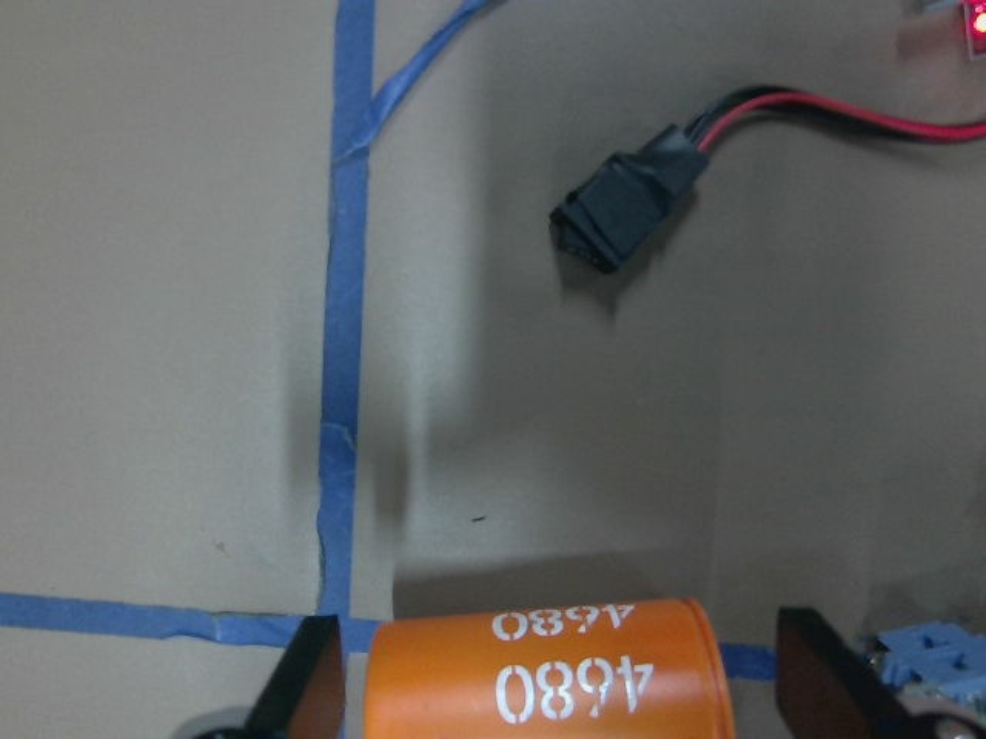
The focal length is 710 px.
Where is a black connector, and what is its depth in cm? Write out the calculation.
Pixel: (604, 219)
Opposite edges: (571, 253), (686, 139)
Span in the image = √((686 − 571)² + (253 − 139)²) = 162 px
Actual span ≈ 3.8 cm
Distance from the camera = focal length × actual span ÷ span in the image = 710 × 3.8 ÷ 162 = 16.7 cm
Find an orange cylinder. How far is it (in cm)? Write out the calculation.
Pixel: (613, 670)
Opposite edges: (368, 669), (721, 669)
Span in the image = 721 − 368 = 353 px
Actual span ≈ 8.0 cm
Distance from the camera = focal length × actual span ÷ span in the image = 710 × 8.0 ÷ 353 = 16.1 cm
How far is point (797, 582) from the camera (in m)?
0.195
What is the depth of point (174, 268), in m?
0.186
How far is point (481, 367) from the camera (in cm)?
18.8
